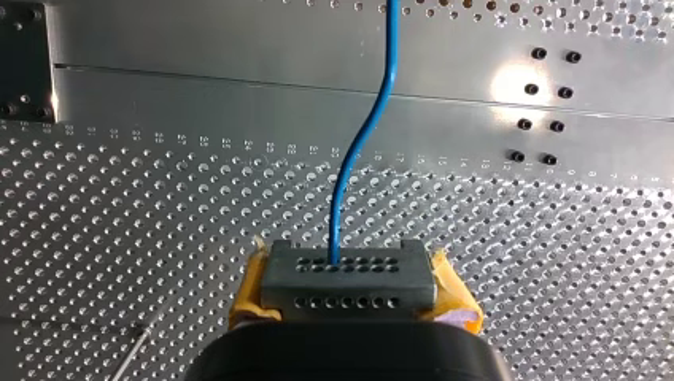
Please verify whether the lens is less than 82 cm from the spot at pixel (550,351). -> Yes.
In this picture, how far from the camera is the spot at pixel (172,194)? Answer in centimetres. -> 45.2
Give me the depth of the spot at pixel (239,65). Answer in centimetres. -> 41.5
What's the depth to the spot at pixel (581,165)? Answer in centimetres. -> 44.4
I'd like to know the distance between the spot at pixel (581,165) and the spot at pixel (331,59). Answer in centimetres. -> 24.9
How far back from the lens is the spot at pixel (595,172)? Answer in centimetres. -> 44.6
